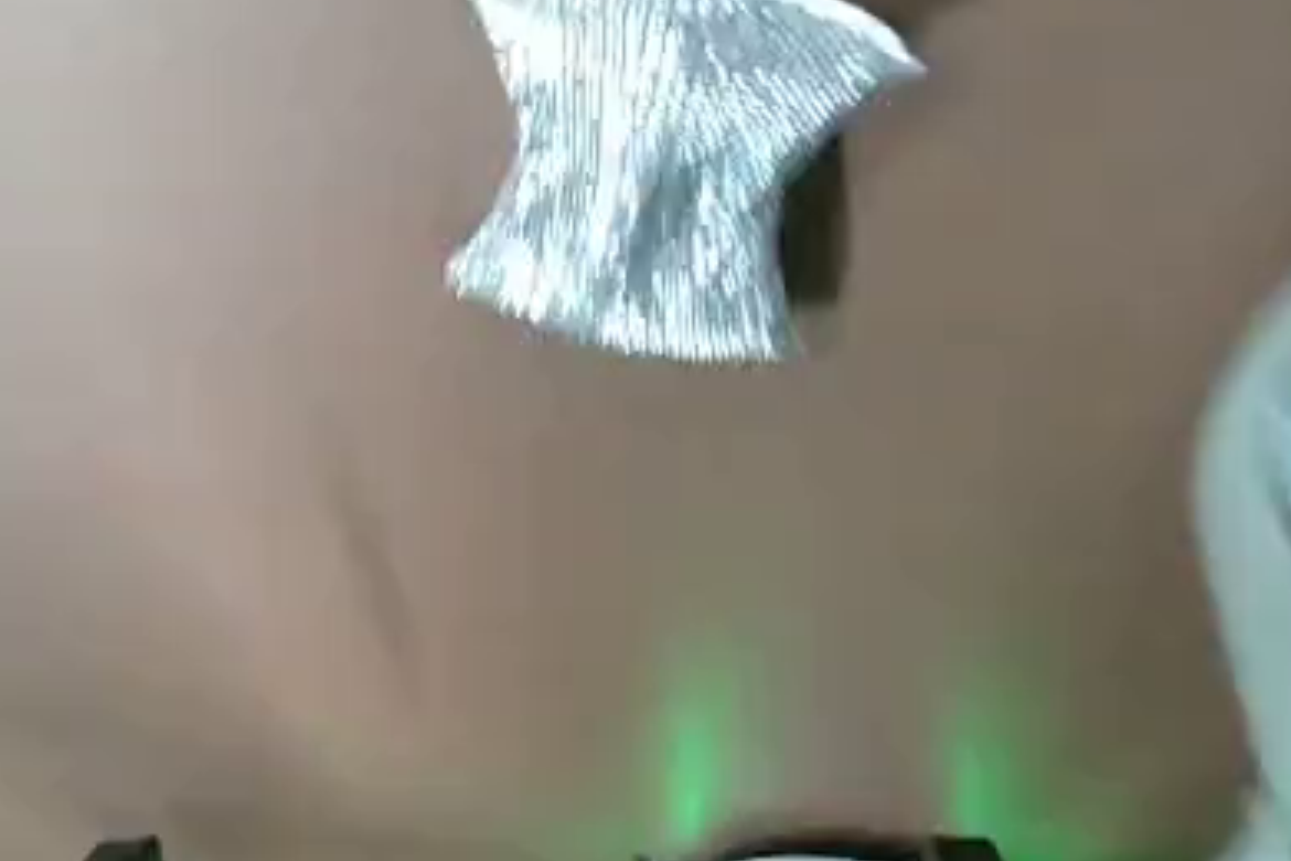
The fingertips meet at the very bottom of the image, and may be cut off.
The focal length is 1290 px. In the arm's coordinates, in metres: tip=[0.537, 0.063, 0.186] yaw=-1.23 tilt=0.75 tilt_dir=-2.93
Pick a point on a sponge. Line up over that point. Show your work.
Sponge: pixel (660, 153)
Where the gripper would land: (673, 78)
Error right in the picture: about -0.003 m
Error up in the picture: about -0.020 m
Picture right, in the arm's axes = (cos(yaw), sin(yaw)) = (cos(-1.23), sin(-1.23)) = (0.334, -0.942)
Picture up, in the arm's axes = (-sin(yaw), cos(yaw)) = (0.942, 0.334)
Move = error right * picture right + error up * picture up = -0.003 * (0.334, -0.942) + (-0.020) * (0.942, 0.334) = (-0.020, -0.004) m
Goal = tip + move = (0.537, 0.063) + (-0.020, -0.004) = (0.517, 0.059) m
Length of the move = sqrt((-0.020)^2 + (-0.004)^2) = 0.02040 m
Lined up to begin with (within 0.02 m)? 0.02040 >= 0.02, so no
